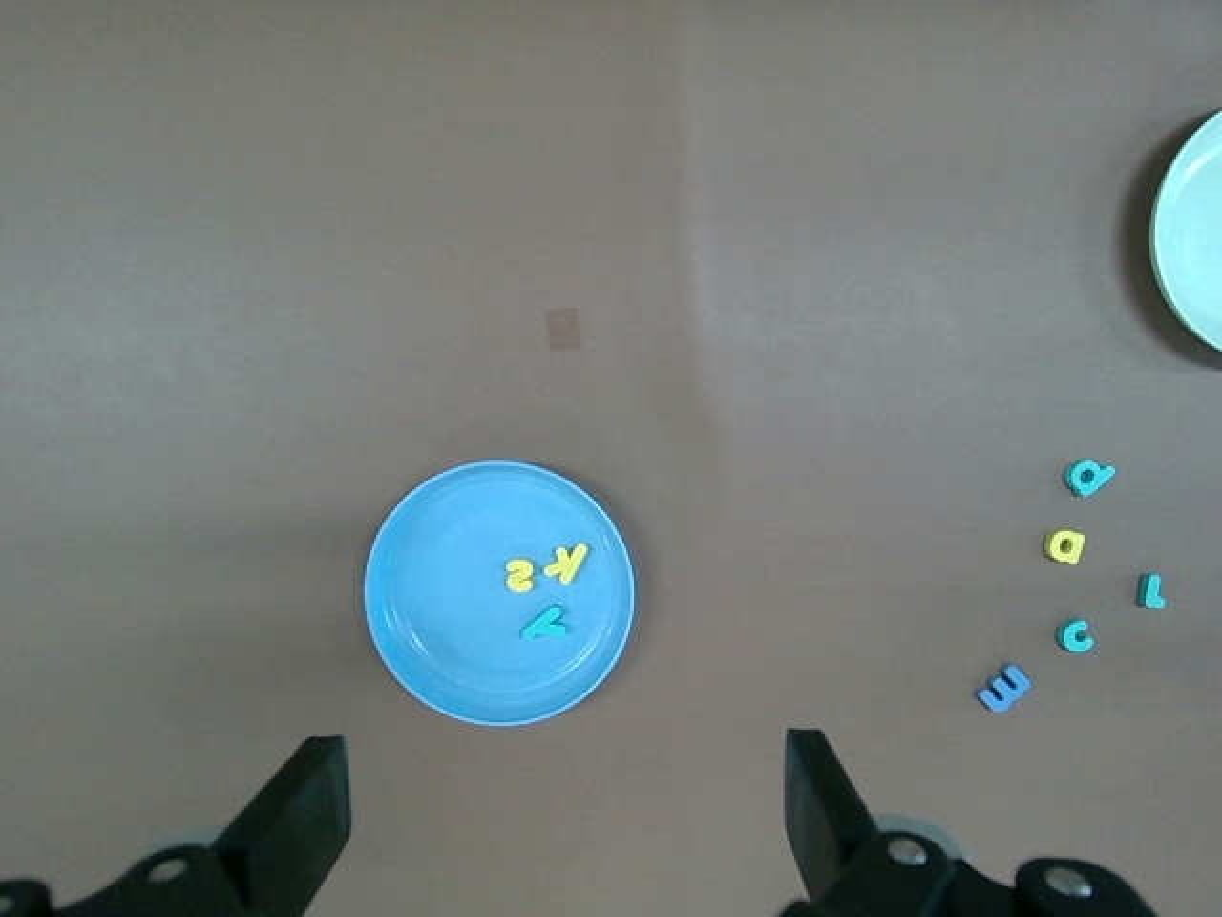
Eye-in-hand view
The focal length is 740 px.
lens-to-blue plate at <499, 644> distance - 56.4 cm
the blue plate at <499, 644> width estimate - 19.6 cm
